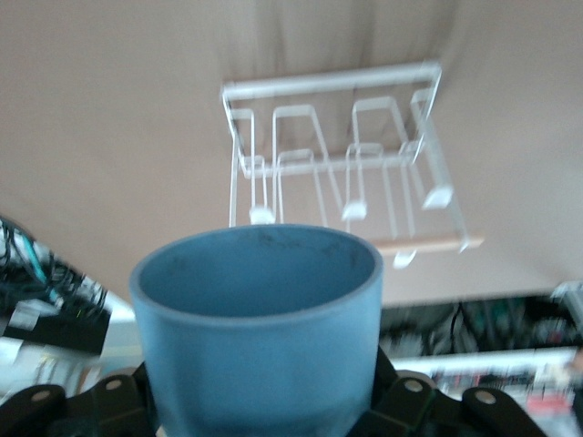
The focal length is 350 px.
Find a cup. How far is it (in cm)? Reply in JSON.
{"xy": [251, 375], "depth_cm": 9.1}
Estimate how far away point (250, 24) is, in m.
0.319
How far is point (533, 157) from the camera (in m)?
0.491
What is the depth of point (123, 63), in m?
0.344
